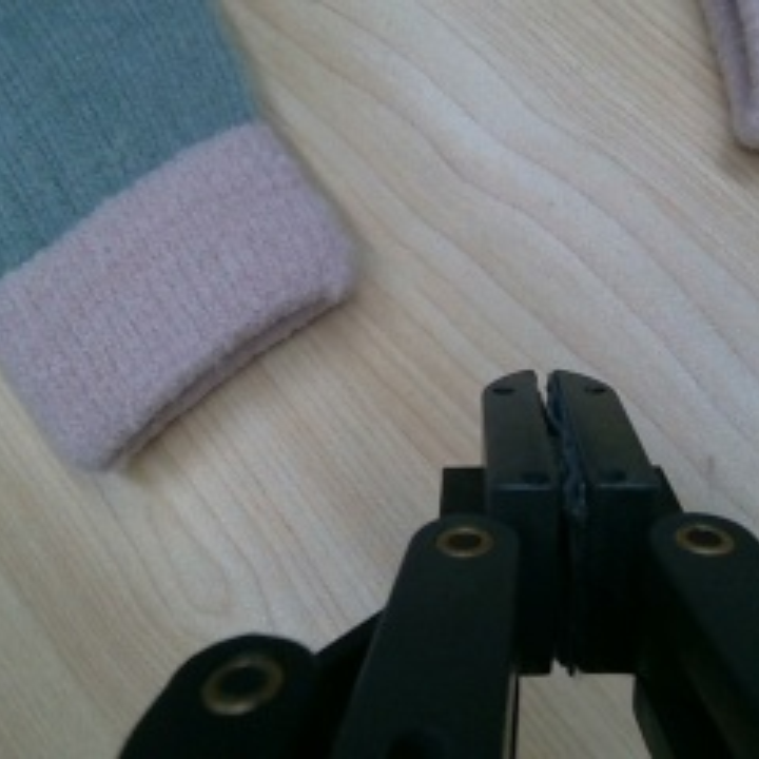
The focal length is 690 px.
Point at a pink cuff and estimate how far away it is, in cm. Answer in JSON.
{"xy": [203, 260], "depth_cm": 15.8}
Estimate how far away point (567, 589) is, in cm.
8.1
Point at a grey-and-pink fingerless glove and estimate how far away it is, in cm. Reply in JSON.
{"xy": [80, 181], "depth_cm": 16.9}
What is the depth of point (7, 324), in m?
0.161
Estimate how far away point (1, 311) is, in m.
0.161
